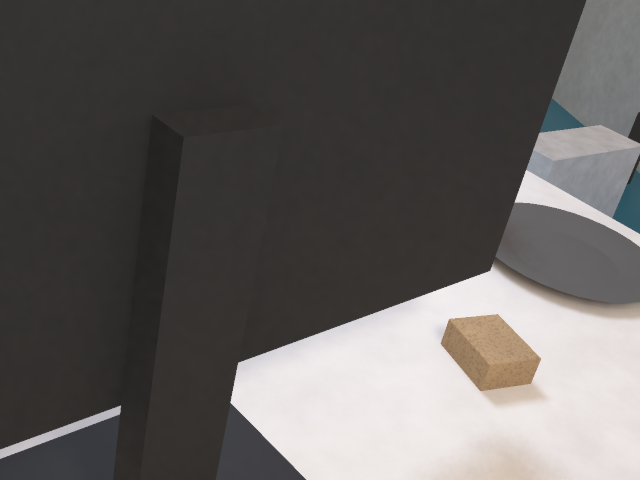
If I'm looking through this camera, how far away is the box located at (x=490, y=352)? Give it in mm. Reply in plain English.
696 mm or so.
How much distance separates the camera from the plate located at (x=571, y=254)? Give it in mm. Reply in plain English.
Roughly 961 mm.
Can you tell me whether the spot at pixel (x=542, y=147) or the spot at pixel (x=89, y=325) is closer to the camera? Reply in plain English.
It looks like the spot at pixel (x=89, y=325) is nearer.
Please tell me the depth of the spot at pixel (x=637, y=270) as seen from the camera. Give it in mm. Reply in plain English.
Close to 944 mm.
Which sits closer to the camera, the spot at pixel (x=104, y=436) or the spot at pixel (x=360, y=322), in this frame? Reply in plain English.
The spot at pixel (x=104, y=436), it seems.
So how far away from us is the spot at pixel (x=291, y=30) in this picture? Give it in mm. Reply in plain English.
Estimated at 383 mm.
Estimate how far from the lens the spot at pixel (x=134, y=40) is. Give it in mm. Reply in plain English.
I'd say 329 mm.
